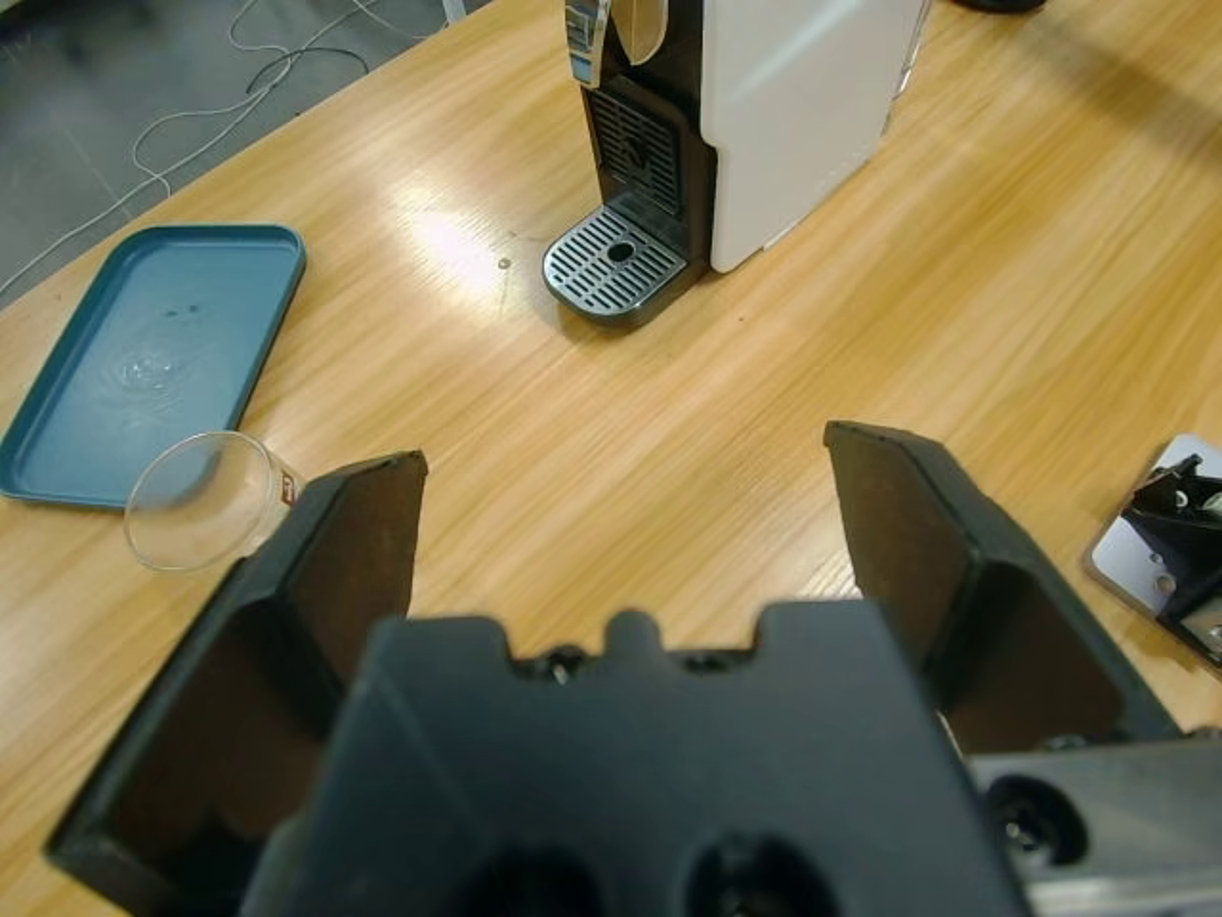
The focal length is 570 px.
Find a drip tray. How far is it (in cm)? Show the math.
Location: (608, 268)
Edges: (561, 237), (663, 305)
Span in the image = sqrt((663 - 561)^2 + (305 - 237)^2) = 123 px
Physical span: about 8.8 cm
Distance from the camera = focal length * physical span / span in the image = 570 * 8.8 / 123 = 40.8 cm
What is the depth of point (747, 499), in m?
0.334
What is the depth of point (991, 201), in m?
0.410
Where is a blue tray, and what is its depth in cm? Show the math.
Location: (155, 363)
Edges: (79, 503), (233, 226)
Span in the image = sqrt((233 - 79)^2 + (503 - 226)^2) = 317 px
Physical span: about 23.7 cm
Distance from the camera = focal length * physical span / span in the image = 570 * 23.7 / 317 = 42.6 cm
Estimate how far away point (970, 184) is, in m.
0.418
